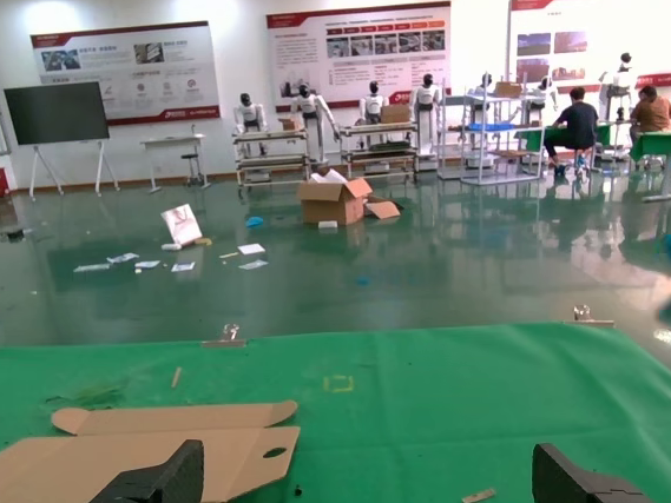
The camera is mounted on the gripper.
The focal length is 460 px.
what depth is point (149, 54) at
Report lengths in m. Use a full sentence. The distance between the camera and point (149, 54) comes out to 6.41 m.
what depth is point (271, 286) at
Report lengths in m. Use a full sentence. The distance between the camera and point (271, 286) comes out to 3.25 m.
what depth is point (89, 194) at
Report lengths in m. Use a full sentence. The distance between the camera and point (89, 194) comes out to 6.81 m.
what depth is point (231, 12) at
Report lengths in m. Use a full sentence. The distance between the camera and point (231, 12) comes out to 6.39 m.
